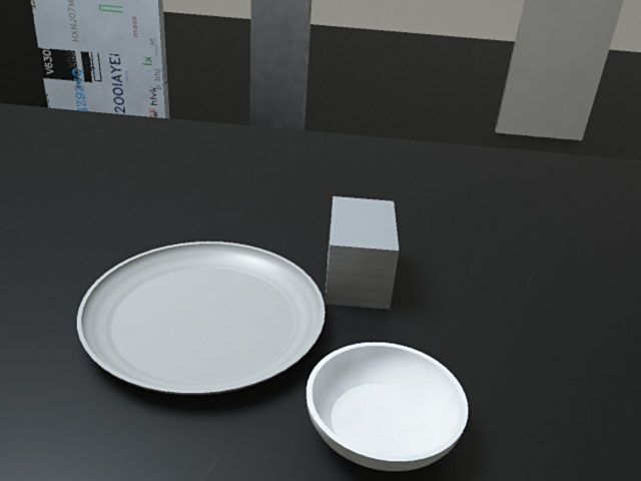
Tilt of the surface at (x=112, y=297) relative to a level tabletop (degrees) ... 23
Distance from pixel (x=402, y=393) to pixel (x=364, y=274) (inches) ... 4
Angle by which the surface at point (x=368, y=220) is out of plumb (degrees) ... 90
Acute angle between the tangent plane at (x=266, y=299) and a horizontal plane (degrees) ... 0
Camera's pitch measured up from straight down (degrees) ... 58
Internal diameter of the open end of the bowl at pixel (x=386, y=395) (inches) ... 3
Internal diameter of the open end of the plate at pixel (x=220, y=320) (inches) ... 6
